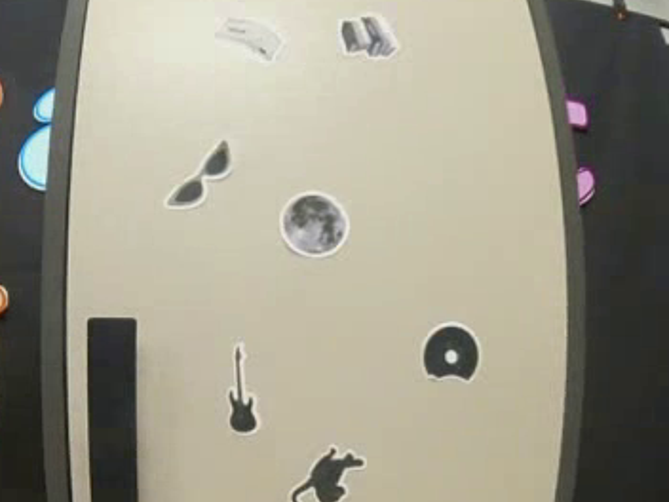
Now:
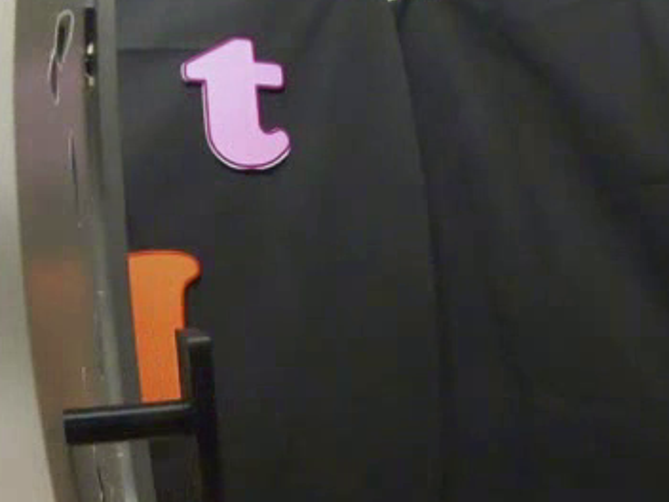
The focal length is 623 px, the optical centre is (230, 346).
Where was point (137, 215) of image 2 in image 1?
hidden
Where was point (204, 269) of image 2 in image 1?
hidden
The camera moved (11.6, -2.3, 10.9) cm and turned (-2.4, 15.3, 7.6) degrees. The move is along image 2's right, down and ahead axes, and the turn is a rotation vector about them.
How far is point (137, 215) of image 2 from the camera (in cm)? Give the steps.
Same point in image 1: hidden, so can't triangulate
Depth ≈ 78.0 cm
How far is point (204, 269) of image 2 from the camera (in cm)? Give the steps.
Same point in image 1: hidden, so can't triangulate
Depth ≈ 81.1 cm
